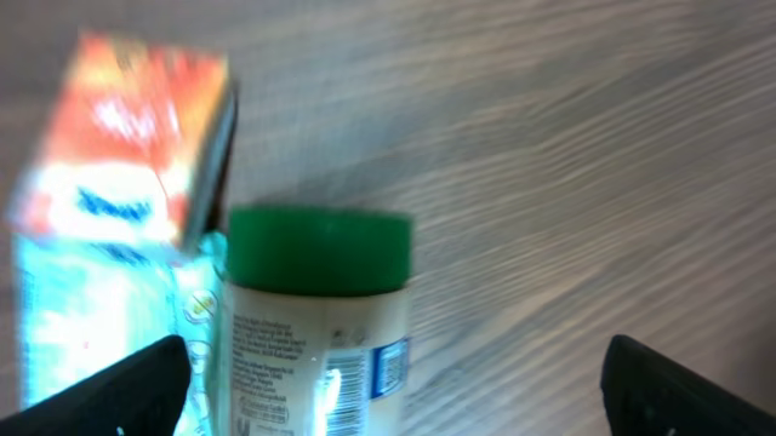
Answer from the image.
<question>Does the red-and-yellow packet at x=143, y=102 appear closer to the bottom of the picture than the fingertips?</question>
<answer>no</answer>
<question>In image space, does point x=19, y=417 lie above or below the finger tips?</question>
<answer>below</answer>
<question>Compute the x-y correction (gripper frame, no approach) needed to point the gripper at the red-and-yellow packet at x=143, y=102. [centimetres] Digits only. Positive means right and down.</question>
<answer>(-8.6, -4.9)</answer>
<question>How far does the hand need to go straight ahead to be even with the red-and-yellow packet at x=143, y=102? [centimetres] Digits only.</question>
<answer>7.1</answer>
